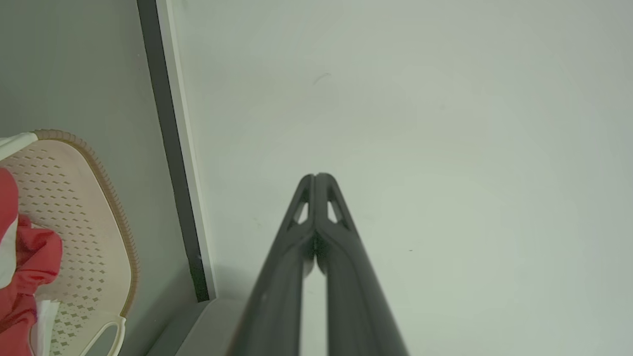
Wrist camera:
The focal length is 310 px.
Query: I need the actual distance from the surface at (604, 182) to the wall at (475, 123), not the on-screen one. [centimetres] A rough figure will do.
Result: 25
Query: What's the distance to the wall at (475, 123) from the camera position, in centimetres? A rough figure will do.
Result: 52
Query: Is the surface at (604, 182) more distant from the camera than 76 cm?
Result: no
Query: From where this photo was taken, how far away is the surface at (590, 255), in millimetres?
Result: 584
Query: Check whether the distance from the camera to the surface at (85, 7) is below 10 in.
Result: no
